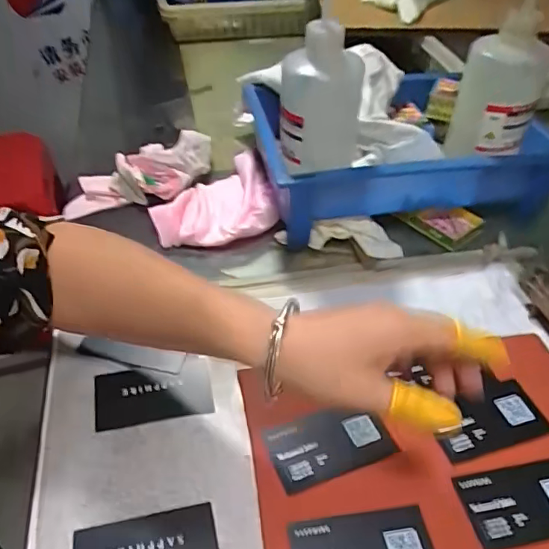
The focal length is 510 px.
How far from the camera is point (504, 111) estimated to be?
481mm

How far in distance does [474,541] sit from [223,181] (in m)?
0.46

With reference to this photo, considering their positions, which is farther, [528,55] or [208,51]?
[208,51]

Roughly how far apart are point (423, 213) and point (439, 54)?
0.51 meters

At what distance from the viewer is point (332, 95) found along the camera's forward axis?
1.577 ft

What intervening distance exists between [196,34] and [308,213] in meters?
0.66

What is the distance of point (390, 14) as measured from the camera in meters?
0.85

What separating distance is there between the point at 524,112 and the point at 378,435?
1.089 ft

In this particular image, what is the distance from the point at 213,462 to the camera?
14.08 inches

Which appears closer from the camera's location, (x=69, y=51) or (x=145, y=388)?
(x=145, y=388)

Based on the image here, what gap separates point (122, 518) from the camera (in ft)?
1.07

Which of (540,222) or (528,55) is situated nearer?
(528,55)

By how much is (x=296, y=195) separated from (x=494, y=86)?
214 millimetres

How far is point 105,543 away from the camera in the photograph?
0.31 metres

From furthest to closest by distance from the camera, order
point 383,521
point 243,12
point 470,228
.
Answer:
1. point 243,12
2. point 470,228
3. point 383,521

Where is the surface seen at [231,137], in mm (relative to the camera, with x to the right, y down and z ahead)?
(-63, -202, 759)

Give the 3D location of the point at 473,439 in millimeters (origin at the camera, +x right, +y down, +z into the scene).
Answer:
(144, 120, 372)

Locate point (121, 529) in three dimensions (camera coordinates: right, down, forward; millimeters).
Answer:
(-98, 163, 319)

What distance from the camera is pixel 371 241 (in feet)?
1.75

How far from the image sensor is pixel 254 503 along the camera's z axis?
335 millimetres

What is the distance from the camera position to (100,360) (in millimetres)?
415

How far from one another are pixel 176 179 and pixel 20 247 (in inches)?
11.77

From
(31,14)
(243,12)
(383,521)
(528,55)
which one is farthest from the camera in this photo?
(31,14)
